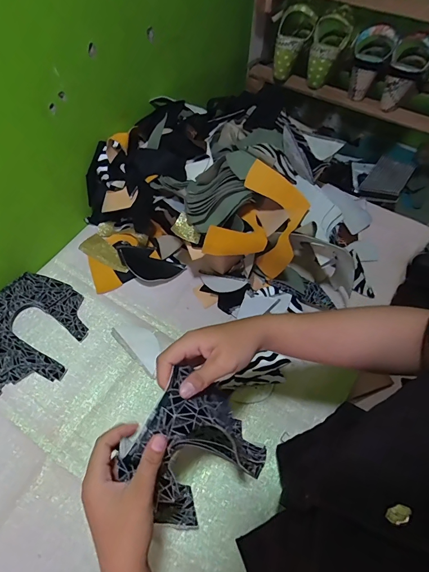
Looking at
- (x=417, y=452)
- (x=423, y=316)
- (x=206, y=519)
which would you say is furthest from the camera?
(x=206, y=519)

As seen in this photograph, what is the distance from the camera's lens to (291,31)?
946 millimetres

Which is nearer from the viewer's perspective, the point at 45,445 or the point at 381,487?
the point at 381,487

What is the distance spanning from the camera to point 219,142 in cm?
73.3

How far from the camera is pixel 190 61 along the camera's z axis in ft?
2.45

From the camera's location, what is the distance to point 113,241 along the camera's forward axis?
73.7cm

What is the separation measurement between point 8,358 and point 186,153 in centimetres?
47.8

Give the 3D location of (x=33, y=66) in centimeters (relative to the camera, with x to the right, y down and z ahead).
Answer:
(-26.0, -31.4, 48.3)

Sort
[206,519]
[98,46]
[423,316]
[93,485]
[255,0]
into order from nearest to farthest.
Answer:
[93,485] < [423,316] < [206,519] < [98,46] < [255,0]

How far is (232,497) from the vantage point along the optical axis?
51.9 centimetres

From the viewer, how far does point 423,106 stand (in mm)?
914

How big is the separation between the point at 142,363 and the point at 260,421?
0.22 m

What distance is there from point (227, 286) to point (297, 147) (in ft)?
0.92

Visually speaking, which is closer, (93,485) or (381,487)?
(381,487)

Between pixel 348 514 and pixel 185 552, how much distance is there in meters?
0.34

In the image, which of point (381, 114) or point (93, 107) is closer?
point (93, 107)

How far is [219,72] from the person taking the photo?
0.82 m

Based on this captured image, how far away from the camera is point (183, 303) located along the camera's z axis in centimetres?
67.7

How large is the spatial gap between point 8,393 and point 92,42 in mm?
590

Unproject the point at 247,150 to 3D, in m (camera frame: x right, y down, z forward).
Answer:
(0.055, -0.237, 0.623)

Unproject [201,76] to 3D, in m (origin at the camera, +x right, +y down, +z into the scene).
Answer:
(-0.031, -0.467, 0.787)

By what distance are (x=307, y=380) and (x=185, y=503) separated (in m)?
0.27

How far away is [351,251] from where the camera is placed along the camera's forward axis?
749mm
